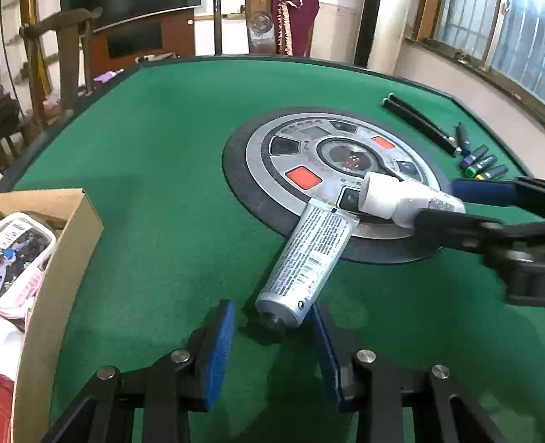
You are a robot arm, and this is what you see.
(1) From the camera, how far is the surface at 238,222?
Solution: Roughly 16.7 cm
(2) Looking at this photo, is the surface at 315,106 or the surface at 415,251 farther from where the picture was taken?
Solution: The surface at 315,106
(3) For this photo, is the surface at 248,217 or the surface at 98,124 closer to the camera?
Solution: The surface at 248,217
